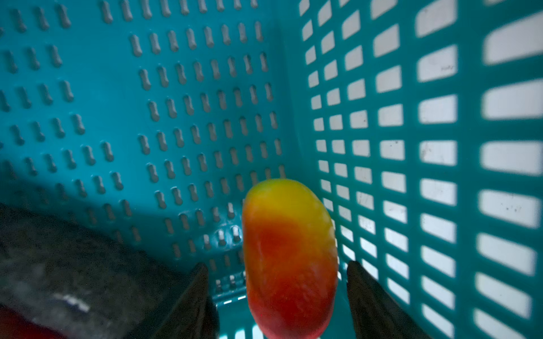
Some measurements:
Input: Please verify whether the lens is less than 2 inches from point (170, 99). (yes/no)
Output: no
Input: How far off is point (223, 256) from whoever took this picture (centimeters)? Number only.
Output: 12.0
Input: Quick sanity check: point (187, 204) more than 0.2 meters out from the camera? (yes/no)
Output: no
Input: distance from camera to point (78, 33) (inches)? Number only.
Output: 3.6
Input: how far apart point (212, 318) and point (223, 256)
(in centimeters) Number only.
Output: 3.1
